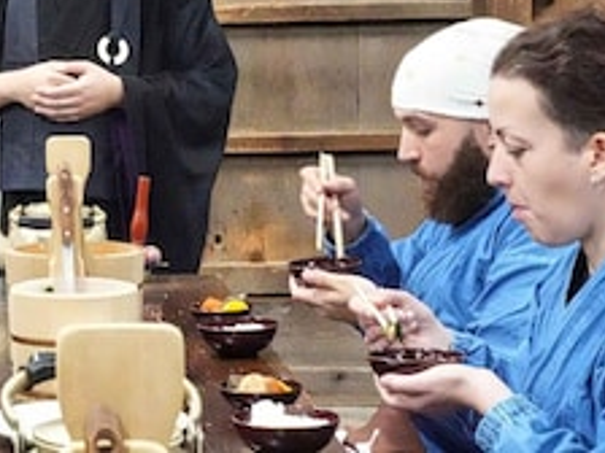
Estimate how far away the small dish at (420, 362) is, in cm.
269.2
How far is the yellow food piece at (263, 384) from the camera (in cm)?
273.6
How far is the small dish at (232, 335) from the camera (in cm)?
306.8
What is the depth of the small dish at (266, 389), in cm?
270.7
